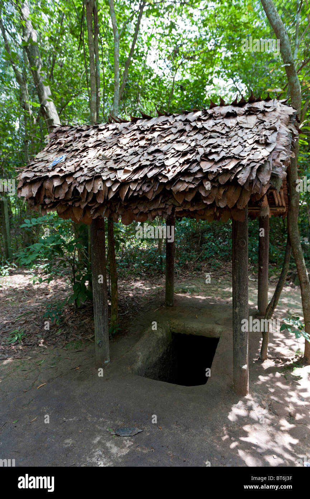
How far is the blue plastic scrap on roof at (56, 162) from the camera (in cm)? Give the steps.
Opposite edges: (48, 166), (66, 156)
Real span ≈ 25.0 cm
Apparent span = √((66 − 48)² + (166 − 156)²) = 21 px
Focal length ≈ 290 px
Distance = focal length × real span ÷ apparent span = 290 × 25.0 ÷ 21 = 345.2 cm
